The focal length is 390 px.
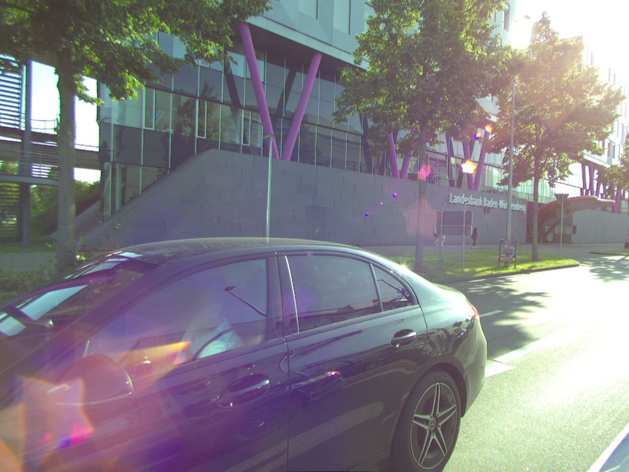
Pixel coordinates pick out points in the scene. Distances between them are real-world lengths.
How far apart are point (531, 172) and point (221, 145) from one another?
55.2 feet

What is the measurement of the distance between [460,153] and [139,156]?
27724mm

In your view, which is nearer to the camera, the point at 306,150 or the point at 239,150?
the point at 239,150

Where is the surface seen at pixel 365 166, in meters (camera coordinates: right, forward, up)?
(3.90, 29.25, 5.01)

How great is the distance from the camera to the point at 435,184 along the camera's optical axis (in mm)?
31642

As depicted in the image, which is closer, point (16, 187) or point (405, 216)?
point (16, 187)

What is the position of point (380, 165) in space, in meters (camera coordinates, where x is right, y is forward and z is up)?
(5.13, 30.04, 5.24)

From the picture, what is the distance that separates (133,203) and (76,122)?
475 inches

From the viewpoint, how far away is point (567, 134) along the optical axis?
16665mm

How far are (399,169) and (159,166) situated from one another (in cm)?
1677

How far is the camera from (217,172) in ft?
66.7

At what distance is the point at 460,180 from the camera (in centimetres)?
3630

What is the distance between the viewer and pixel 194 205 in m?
19.6

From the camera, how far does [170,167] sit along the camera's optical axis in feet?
69.7

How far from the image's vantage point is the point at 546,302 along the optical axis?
27.4 feet

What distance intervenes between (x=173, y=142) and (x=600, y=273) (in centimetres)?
2062

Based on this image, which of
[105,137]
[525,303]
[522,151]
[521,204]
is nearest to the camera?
[525,303]

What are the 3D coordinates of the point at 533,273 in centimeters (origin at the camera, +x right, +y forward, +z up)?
(827, 1436, -135)

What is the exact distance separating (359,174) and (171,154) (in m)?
12.0

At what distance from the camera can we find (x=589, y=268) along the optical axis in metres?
16.9

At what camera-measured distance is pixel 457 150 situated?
116 feet

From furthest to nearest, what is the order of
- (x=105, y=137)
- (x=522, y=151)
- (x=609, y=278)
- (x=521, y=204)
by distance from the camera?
(x=521, y=204) → (x=522, y=151) → (x=105, y=137) → (x=609, y=278)

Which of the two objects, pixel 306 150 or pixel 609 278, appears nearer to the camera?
pixel 609 278
